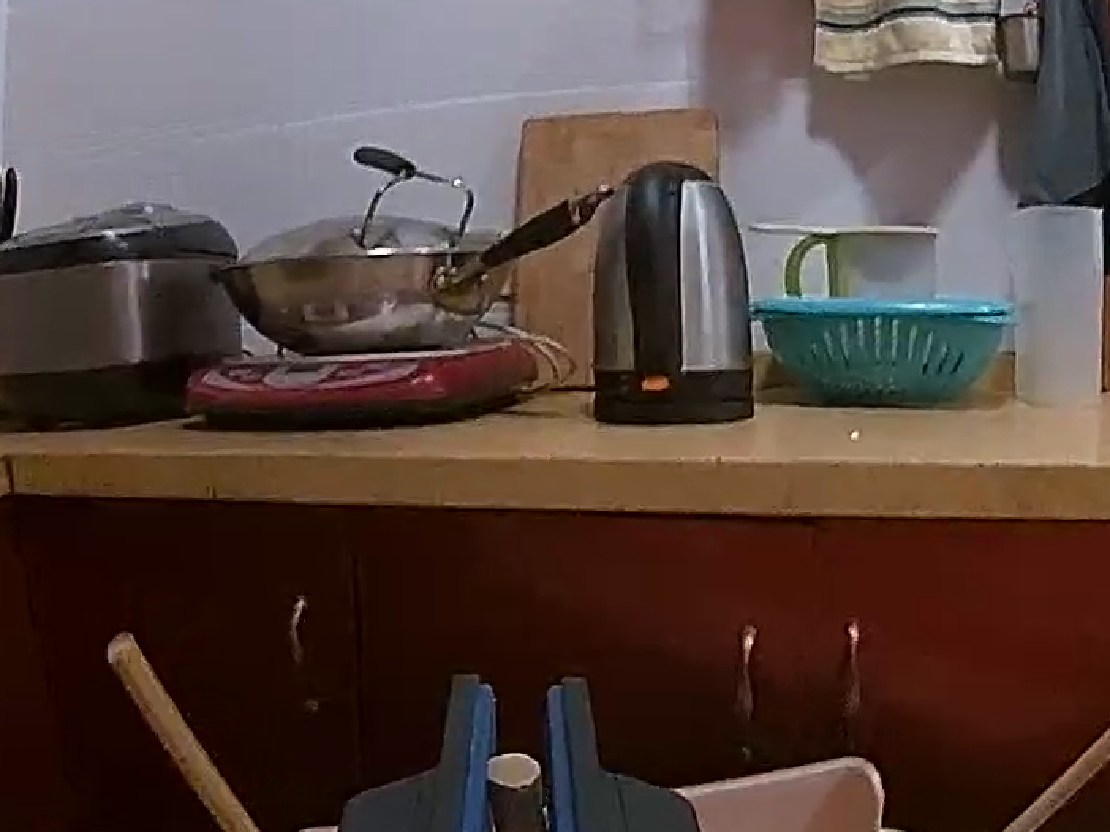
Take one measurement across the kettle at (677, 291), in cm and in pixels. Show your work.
True size ≈ 13.7 cm
Opposite edges: (593, 294), (748, 290)
Size in the image = √((748 − 593)² + (294 − 290)²) = 155 px
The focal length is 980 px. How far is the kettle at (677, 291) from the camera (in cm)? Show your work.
Distance from the camera = focal length × true size ÷ size in the image = 980 × 13.7 ÷ 155 = 86.6 cm
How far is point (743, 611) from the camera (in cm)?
67.1
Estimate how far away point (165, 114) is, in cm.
136.7
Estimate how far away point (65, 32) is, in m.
1.399
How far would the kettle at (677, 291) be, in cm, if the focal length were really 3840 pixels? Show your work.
Distance from the camera = focal length × true size ÷ size in the image = 3840 × 13.7 ÷ 155 = 339.4 cm
